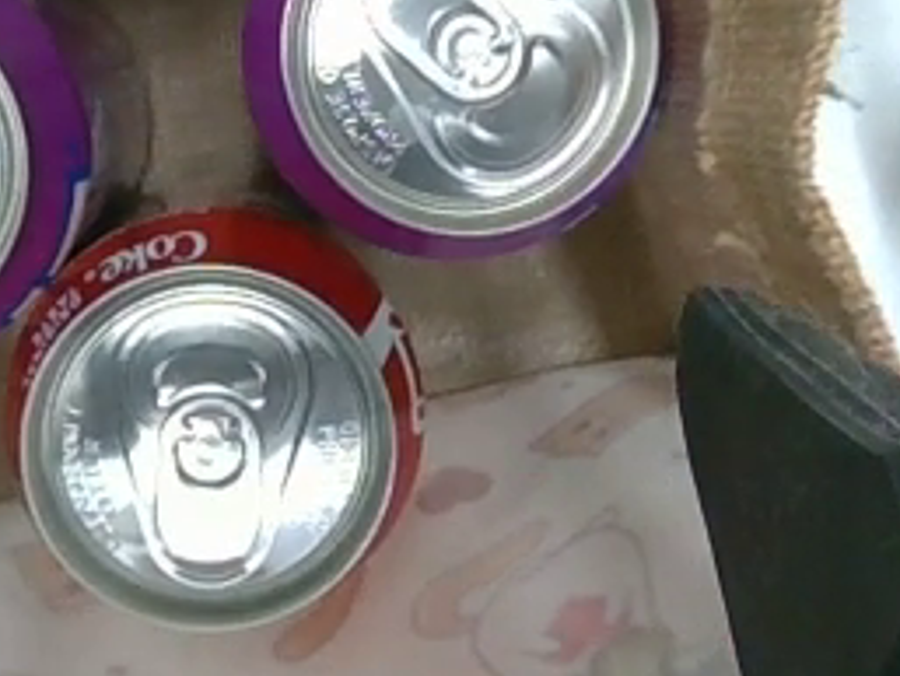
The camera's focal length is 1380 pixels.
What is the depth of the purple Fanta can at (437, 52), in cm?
20.0
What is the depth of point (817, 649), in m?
0.110
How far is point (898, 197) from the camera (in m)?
0.318
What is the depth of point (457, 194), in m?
0.199
